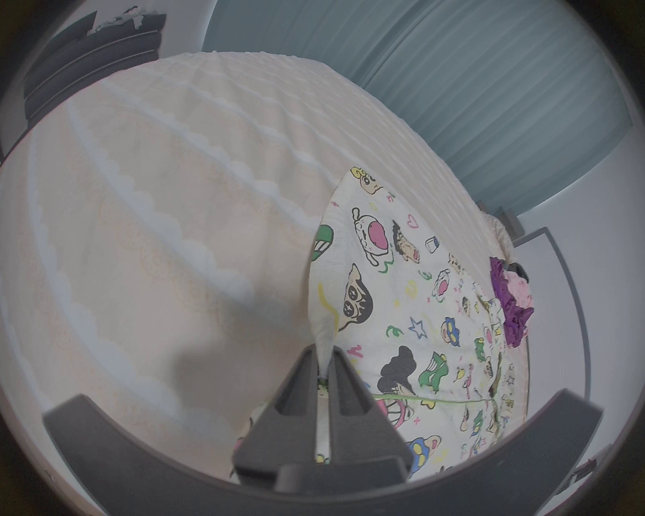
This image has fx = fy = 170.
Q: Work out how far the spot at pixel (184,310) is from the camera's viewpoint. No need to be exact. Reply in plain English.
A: The distance from the camera to the spot at pixel (184,310) is 3in.
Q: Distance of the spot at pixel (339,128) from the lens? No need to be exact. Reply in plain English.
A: The spot at pixel (339,128) appears at a camera distance of 10in.
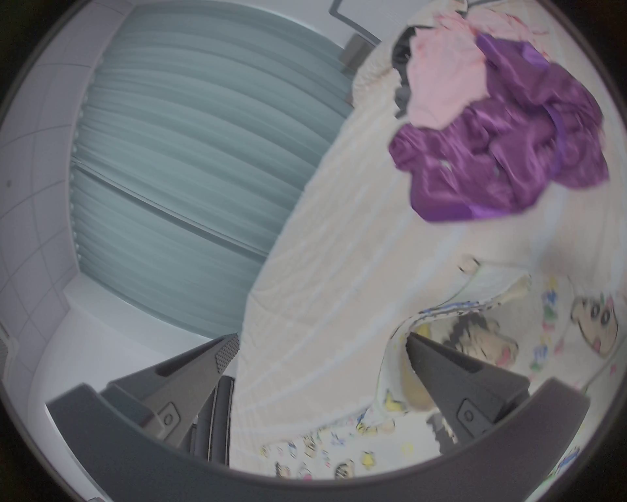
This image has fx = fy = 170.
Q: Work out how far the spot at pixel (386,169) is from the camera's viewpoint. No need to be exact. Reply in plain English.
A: The distance from the camera to the spot at pixel (386,169) is 12in.
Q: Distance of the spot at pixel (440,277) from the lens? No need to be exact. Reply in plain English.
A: The spot at pixel (440,277) appears at a camera distance of 6in.
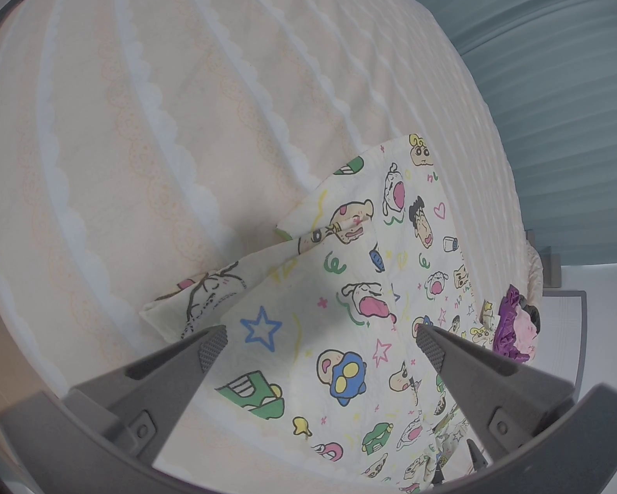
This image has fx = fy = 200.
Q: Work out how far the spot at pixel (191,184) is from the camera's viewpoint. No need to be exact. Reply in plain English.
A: The distance from the camera to the spot at pixel (191,184) is 4in.
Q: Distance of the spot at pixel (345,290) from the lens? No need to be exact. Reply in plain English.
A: The spot at pixel (345,290) appears at a camera distance of 6in.
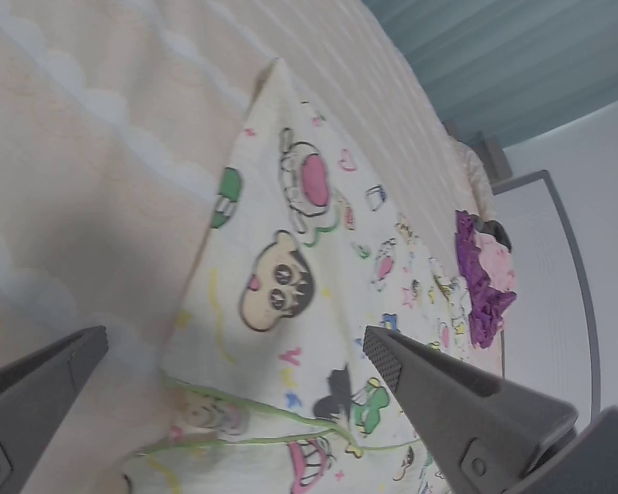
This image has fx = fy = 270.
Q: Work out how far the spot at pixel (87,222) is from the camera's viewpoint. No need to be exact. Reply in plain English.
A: The distance from the camera to the spot at pixel (87,222) is 3in.
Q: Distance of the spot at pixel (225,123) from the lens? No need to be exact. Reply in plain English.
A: The spot at pixel (225,123) appears at a camera distance of 6in.
